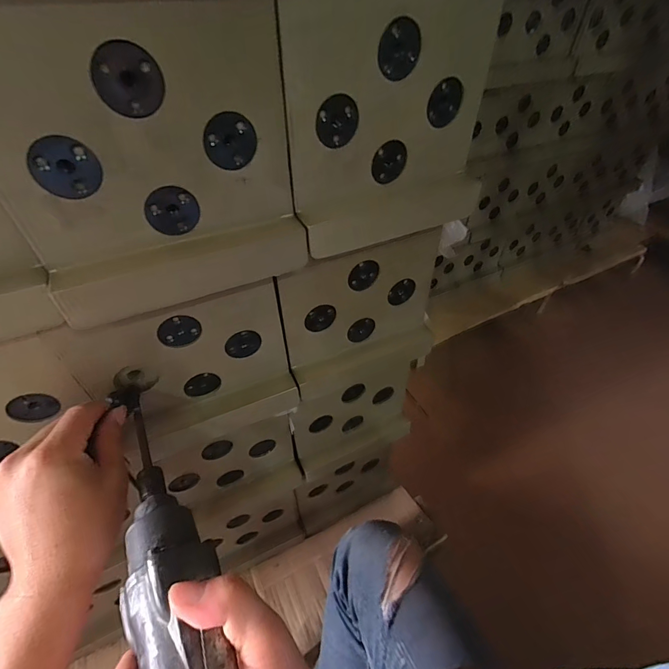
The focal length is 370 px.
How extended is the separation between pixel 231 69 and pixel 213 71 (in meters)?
0.01

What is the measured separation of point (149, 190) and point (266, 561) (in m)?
0.62

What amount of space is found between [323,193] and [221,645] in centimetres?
30.7

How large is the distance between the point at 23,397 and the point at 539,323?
1366 millimetres

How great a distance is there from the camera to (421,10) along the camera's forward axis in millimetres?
259

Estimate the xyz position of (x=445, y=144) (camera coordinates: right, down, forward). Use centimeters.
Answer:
(10.2, -17.5, 34.1)

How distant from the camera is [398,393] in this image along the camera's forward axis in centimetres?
55.9

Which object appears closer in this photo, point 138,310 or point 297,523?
point 138,310

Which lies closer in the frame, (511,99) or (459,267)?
(511,99)

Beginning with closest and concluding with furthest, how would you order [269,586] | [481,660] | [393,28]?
[393,28] → [481,660] → [269,586]

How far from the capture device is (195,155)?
248 mm

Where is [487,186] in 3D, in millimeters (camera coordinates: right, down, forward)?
(422, -407, 1022)

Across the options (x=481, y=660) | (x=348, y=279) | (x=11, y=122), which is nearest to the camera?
(x=11, y=122)

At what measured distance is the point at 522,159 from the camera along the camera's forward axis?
40.95 inches

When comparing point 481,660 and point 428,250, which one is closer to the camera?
point 428,250

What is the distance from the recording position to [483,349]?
3.872 ft

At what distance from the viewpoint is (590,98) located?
110.0 centimetres

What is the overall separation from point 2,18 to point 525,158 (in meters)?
1.17

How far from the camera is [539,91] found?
37.25 inches

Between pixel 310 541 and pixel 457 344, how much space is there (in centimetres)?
75.9

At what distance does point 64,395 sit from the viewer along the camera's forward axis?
321 millimetres

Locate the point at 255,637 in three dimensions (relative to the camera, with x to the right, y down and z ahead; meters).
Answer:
(-0.041, 0.156, 0.191)

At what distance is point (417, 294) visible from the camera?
1.454ft
